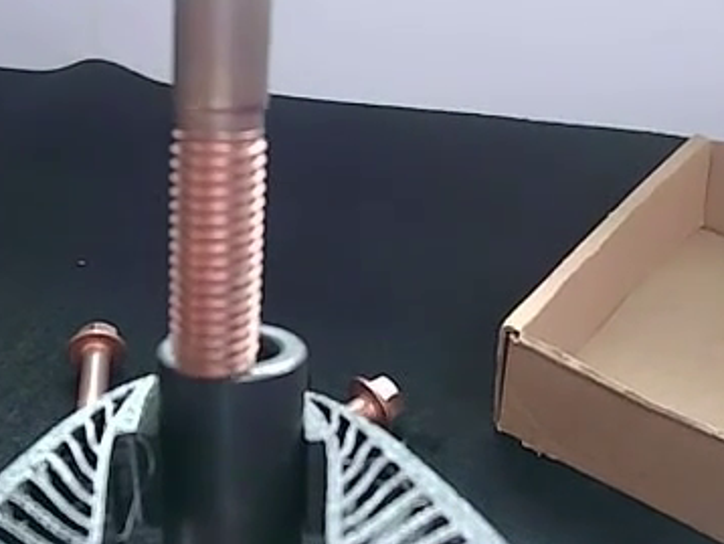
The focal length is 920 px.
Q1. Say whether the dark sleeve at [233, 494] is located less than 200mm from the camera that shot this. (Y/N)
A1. Y.

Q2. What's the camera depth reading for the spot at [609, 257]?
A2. The distance between the lens and the spot at [609, 257] is 313mm.

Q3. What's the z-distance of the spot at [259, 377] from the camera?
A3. The camera depth at the spot at [259, 377] is 113mm.

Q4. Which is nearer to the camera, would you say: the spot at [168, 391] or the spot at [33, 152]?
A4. Of the spot at [168, 391] and the spot at [33, 152], the shallower in depth is the spot at [168, 391].

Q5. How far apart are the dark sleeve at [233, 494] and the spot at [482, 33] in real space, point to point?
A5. Taking depth into account, the dark sleeve at [233, 494] and the spot at [482, 33] are 378mm apart.

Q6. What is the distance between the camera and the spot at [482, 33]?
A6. Relative to the camera, the spot at [482, 33] sits at a depth of 457mm.

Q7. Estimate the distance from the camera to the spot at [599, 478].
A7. The distance between the lens and the spot at [599, 478] is 275mm.

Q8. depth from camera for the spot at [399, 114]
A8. The distance from the camera to the spot at [399, 114] is 488mm.

